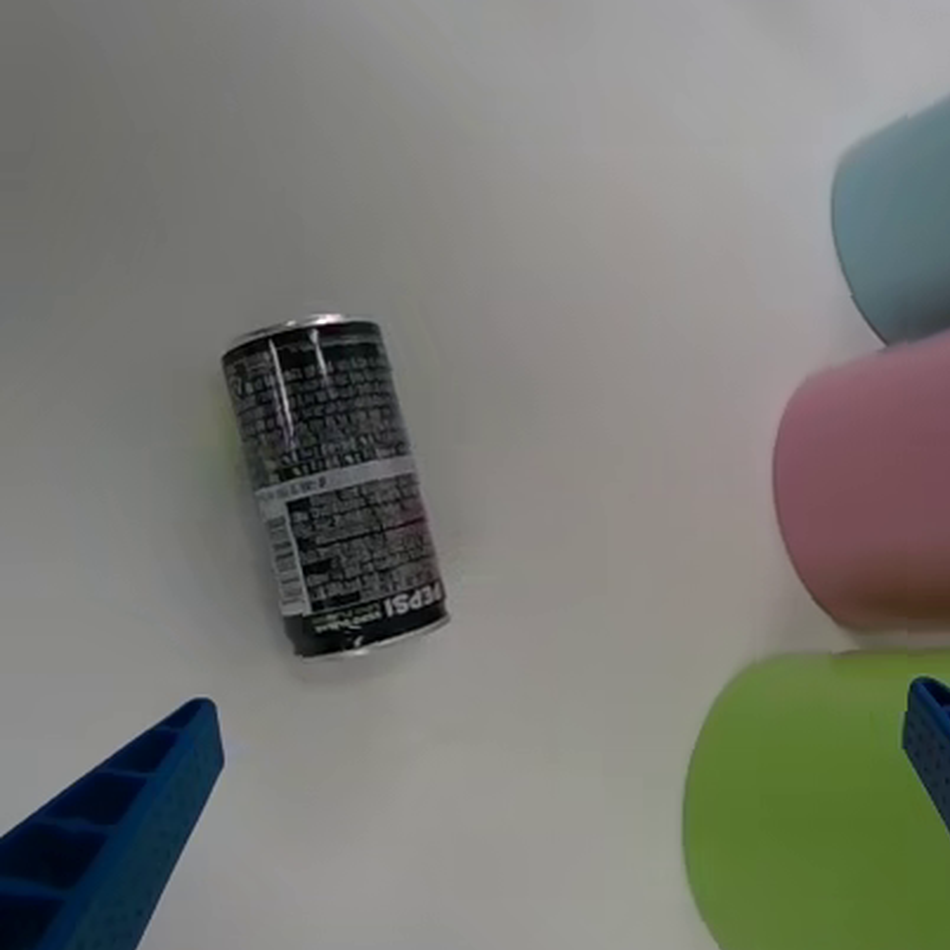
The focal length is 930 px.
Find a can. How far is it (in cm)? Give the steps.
Position in the image: (329, 459)
Edge pixels: (296, 323), (374, 647)
Span in the image = √((374 - 296)² + (647 - 323)²) = 333 px
True span ≈ 10.3 cm
Distance from the camera = focal length × true span / span in the image = 930 × 10.3 / 333 = 28.8 cm
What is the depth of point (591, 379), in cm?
41.5
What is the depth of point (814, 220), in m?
0.535
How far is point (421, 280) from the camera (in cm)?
37.1
